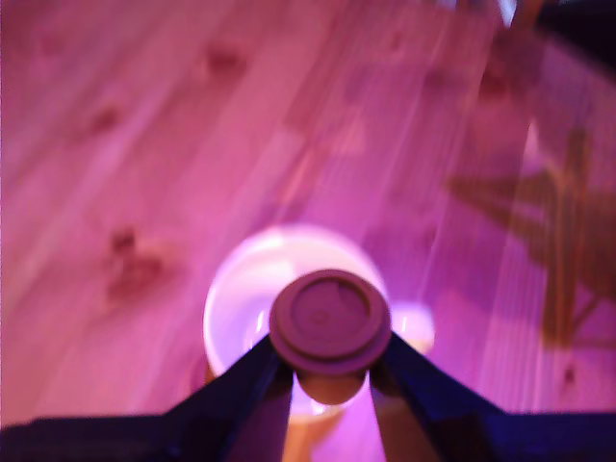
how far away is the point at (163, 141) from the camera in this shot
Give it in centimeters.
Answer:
~33 cm
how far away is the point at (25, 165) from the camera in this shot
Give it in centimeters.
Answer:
~32 cm
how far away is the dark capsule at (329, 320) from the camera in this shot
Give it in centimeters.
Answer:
~9 cm
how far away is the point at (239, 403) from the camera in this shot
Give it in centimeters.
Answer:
~8 cm
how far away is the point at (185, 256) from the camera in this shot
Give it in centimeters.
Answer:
~29 cm
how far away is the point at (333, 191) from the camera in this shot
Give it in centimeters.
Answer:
~32 cm
